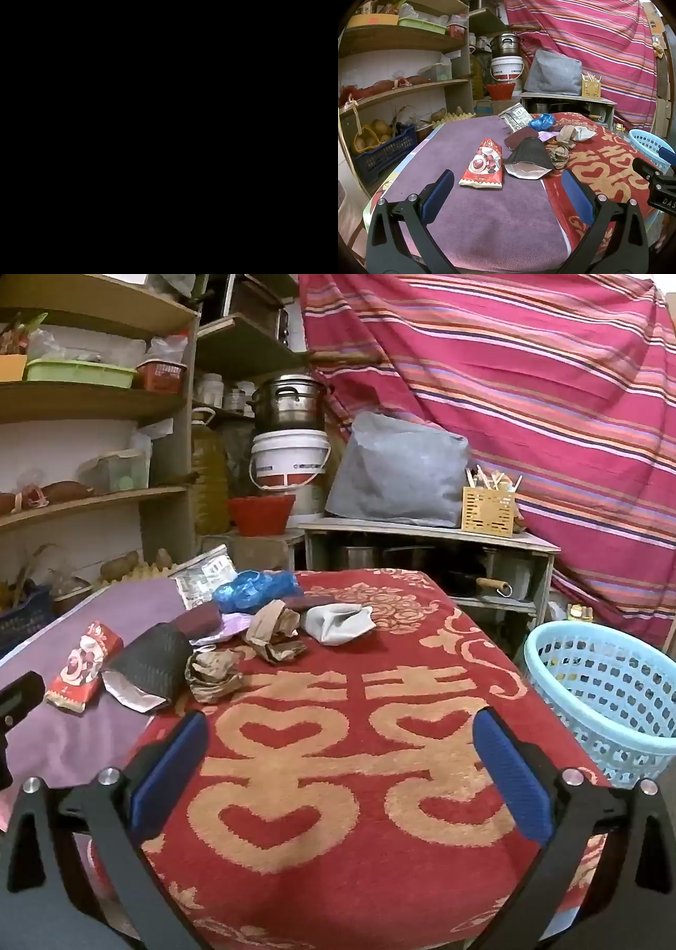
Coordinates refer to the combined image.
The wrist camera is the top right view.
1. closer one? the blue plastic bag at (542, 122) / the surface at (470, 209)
the surface at (470, 209)
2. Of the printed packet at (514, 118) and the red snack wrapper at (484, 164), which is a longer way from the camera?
the printed packet
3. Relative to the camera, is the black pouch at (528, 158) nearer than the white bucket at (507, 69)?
yes
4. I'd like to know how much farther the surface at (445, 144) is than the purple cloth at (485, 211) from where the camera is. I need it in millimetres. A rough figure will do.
211 mm
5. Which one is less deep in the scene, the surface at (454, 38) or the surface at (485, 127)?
the surface at (485, 127)
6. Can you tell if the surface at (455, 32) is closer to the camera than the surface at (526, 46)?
yes
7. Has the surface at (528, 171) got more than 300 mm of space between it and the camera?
no
